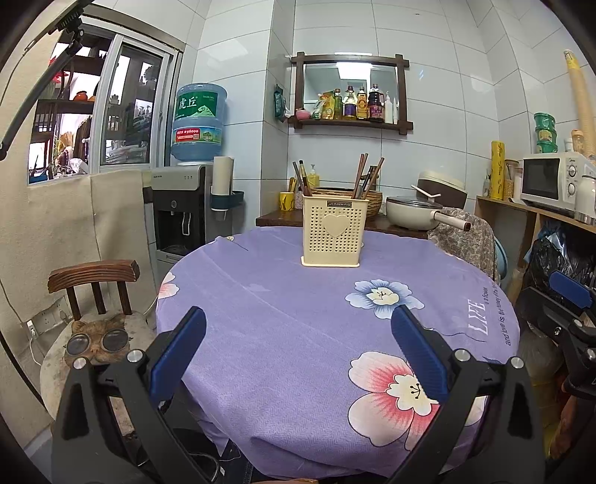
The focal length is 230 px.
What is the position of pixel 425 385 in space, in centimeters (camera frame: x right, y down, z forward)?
(5.0, 5.6, 6.6)

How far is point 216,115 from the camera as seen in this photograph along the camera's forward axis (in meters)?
0.905

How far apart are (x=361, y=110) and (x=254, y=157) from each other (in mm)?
686

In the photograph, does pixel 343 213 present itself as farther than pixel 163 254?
No

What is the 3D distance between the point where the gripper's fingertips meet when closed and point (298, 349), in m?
0.150

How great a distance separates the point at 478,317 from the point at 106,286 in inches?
47.91

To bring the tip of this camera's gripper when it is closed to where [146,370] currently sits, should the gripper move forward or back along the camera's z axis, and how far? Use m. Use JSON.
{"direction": "back", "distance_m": 0.072}

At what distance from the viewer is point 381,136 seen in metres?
1.235

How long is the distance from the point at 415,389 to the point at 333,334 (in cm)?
13.0

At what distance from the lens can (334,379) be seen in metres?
0.202

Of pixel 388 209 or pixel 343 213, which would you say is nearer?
pixel 343 213

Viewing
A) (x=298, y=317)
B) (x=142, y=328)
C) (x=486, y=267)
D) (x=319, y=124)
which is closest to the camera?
(x=298, y=317)

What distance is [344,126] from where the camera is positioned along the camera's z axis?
1.276 metres

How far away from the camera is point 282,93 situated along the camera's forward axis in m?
1.088

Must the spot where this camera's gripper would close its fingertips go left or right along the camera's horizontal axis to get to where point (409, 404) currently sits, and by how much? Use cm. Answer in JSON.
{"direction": "right", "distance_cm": 10.7}

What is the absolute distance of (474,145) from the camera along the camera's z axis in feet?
3.487

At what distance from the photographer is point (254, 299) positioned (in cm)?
35.7

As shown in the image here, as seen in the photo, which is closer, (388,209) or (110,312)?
(110,312)

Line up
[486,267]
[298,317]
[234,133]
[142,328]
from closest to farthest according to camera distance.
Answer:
[298,317]
[142,328]
[486,267]
[234,133]

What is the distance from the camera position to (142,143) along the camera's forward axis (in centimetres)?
90.9

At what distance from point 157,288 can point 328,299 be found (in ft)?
3.525

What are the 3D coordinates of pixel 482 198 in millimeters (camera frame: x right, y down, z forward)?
(1161, -265, 1079)

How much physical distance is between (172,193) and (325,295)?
33.64 inches

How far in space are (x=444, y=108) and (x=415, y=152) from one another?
39.9 centimetres

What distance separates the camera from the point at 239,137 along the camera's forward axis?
1.055 meters

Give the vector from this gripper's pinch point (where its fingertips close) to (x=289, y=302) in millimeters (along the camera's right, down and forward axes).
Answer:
(-14, 63, 222)

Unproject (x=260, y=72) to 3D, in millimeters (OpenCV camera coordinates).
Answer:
(-192, -869, 931)
